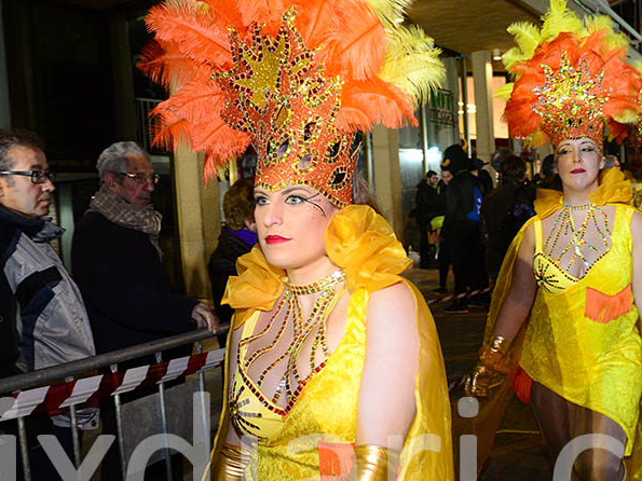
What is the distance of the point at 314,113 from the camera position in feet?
5.56

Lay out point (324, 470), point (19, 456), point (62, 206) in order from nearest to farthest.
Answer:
point (324, 470)
point (19, 456)
point (62, 206)

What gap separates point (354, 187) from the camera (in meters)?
1.83

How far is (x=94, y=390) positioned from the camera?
2.72 m

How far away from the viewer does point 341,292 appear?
173 cm

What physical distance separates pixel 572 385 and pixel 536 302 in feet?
1.65

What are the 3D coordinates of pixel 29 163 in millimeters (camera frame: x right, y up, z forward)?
(-1205, 318, 2774)

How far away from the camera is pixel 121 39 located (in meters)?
12.4

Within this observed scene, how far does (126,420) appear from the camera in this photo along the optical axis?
2881mm

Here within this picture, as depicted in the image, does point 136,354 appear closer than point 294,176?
No

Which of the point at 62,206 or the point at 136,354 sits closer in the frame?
the point at 136,354

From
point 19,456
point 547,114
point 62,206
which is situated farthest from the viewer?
point 62,206

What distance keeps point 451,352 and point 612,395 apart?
435cm

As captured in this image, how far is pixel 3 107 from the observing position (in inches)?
335

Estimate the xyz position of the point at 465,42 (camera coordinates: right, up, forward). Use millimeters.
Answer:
(3535, 4831, 16442)

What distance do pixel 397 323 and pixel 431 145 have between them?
16.9 meters

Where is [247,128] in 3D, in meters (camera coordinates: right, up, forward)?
(-0.20, 0.30, 1.82)

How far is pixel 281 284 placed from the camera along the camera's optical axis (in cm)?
195

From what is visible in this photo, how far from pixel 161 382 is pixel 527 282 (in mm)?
1909

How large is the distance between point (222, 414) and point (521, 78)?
272cm

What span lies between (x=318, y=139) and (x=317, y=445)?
765 mm

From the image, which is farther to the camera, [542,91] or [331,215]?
[542,91]

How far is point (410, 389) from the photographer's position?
1.54 m
